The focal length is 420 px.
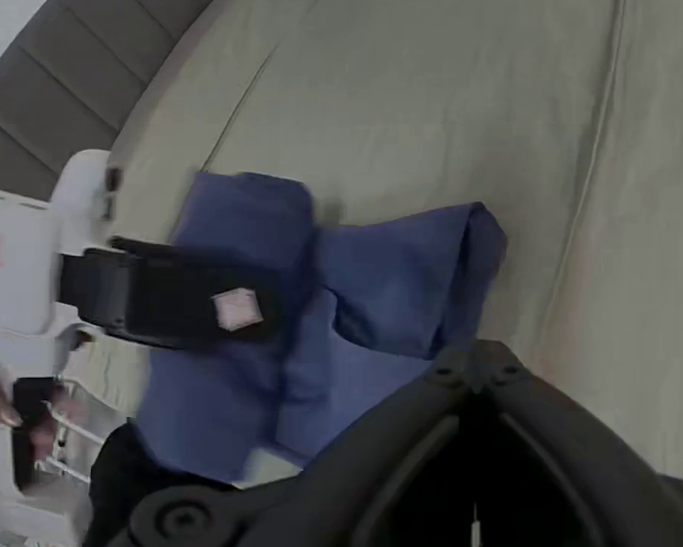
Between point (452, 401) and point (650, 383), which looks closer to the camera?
point (452, 401)

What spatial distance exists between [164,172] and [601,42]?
61.5 cm

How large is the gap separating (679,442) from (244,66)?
711 millimetres

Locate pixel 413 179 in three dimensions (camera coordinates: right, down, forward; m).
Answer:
(0.057, -0.074, 0.329)

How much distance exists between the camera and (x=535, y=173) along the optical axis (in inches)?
10.41

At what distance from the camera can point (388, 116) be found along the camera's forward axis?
1.236 ft

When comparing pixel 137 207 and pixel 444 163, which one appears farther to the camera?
pixel 137 207

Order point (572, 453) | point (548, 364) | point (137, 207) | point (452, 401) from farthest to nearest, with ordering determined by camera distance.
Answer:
point (137, 207) > point (548, 364) > point (452, 401) > point (572, 453)

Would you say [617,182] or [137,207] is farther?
[137,207]

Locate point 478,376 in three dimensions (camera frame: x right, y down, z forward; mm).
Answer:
(29, 24, 91)

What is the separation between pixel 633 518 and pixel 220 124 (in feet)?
2.060

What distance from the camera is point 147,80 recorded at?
0.979m

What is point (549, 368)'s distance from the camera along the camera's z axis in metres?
0.220

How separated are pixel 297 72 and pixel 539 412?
1.746 feet

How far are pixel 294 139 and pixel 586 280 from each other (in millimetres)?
339

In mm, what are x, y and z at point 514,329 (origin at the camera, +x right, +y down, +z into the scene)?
(101, 37, 240)

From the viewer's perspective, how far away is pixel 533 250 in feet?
0.816

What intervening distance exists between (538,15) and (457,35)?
3.39 inches

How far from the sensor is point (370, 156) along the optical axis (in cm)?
36.9

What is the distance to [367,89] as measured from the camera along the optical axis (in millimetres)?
412

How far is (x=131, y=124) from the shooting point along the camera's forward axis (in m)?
0.889

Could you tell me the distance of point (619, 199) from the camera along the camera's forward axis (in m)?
0.221

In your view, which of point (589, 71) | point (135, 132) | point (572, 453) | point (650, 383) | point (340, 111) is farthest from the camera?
point (135, 132)
